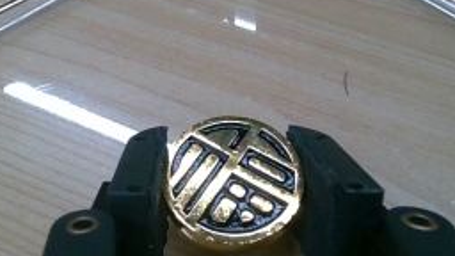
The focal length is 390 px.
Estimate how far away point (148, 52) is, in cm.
15.1
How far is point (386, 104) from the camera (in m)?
0.132
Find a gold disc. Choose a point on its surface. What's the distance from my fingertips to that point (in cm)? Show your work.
Where the fingertips would meet: at (223, 152), depth ≈ 11.2 cm
Gold disc: at (233, 187), depth ≈ 8.1 cm
Forward = object depth − fingertip depth = 8.1 − 11.2 = -3.1 cm
Right of the fingertips ≈ 0.0 cm
Down from the fingertips ≈ 0.6 cm
Total distance = √(forward² + right² + down²) = √((-3.1)² + 0.0² + 0.6²) = 3.2 cm
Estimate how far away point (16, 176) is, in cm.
12.4
